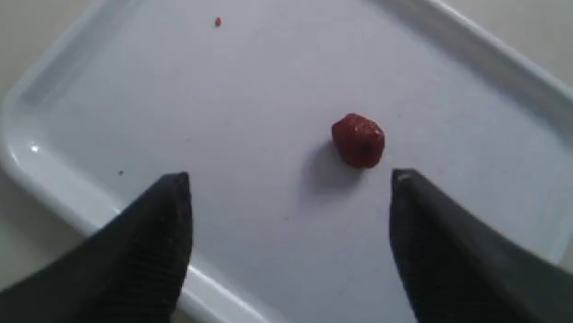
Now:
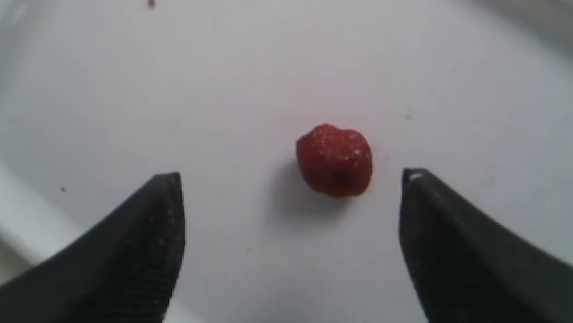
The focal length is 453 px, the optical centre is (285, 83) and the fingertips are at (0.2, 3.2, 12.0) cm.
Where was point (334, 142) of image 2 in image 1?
[361, 125]
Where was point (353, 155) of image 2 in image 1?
[375, 134]
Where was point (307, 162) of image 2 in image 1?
[340, 140]
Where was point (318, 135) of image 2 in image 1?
[349, 120]
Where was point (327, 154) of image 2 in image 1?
[356, 133]
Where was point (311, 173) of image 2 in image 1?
[343, 148]
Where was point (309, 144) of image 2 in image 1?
[342, 127]
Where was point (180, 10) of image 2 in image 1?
[240, 30]
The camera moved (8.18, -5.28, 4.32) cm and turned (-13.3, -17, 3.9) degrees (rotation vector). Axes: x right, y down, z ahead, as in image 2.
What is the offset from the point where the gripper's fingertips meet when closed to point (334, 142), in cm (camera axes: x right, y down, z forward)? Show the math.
Same point in image 1: (361, 125)
Lens distortion: small
Corrected for the turn = (361, 125) rotated by (13.3, 17, -3.9) degrees = (512, 7)
Parallax in x = 512 - 334 = 178 px
Pixels from centre = 512 - 285 = 227 px
Depth = (focal length × move right - pixels from centre × move ahead) / parallax = (453 × 8.18 - 227 × 4.32) / 178 = (3705.54 - 980.64) / 178 = 2724.9 / 178 = 15.3 cm
Right of the camera = (x - centre x) × depth / focal length = (334 - 285) × 15.3 / 453 = 1.7 cm
Down from the camera = (y - centre y) × depth / focal length = (142 - 83) × 15.3 / 453 = 2.0 cm
From the fingertips = (right, down, depth) - fingertips = (1.7, 2.0, 15.3) - (0.2, 3.2, 12.0) = (1.5, -1.2, 3.3) cm
If I closed now, would that point be between the fingertips? no
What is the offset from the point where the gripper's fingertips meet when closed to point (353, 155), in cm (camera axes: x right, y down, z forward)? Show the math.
Same point in image 1: (375, 134)
Lens distortion: small
Corrected for the turn = (375, 134) rotated by (13.3, 17, -3.9) degrees = (529, 15)
Parallax in x = 529 - 353 = 176 px
Pixels from centre = 529 - 285 = 244 px
Depth = (focal length × move right - pixels from centre × move ahead) / parallax = (453 × 8.18 - 244 × 4.32) / 176 = (3705.54 - 1054.08) / 176 = 2651.46 / 176 = 15.1 cm
Right of the camera = (x - centre x) × depth / focal length = (353 - 285) × 15.1 / 453 = 2.3 cm
Down from the camera = (y - centre y) × depth / focal length = (155 - 83) × 15.1 / 453 = 2.4 cm
From the fingertips = (right, down, depth) - fingertips = (2.3, 2.4, 15.1) - (0.2, 3.2, 12.0) = (2.1, -0.8, 3.1) cm
If I closed now, would that point be between the fingertips? no
